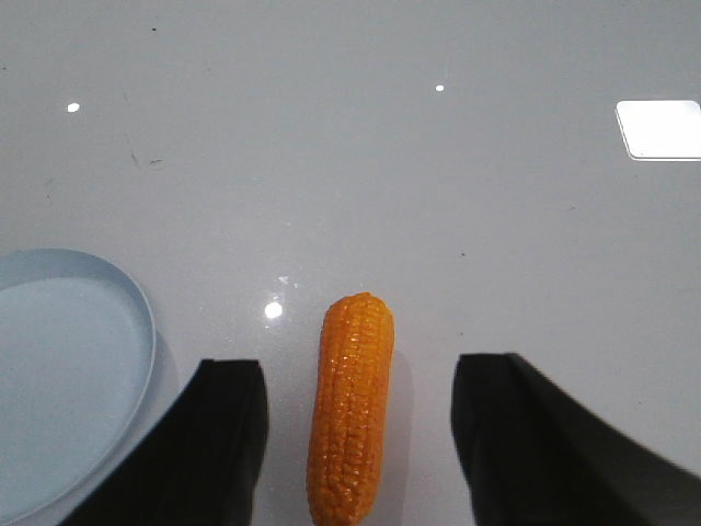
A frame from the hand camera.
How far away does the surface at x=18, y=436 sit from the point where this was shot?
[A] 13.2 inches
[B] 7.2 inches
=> A
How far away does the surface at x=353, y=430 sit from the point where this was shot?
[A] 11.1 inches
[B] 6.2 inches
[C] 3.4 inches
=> A
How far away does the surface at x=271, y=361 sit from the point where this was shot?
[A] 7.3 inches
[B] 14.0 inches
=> B
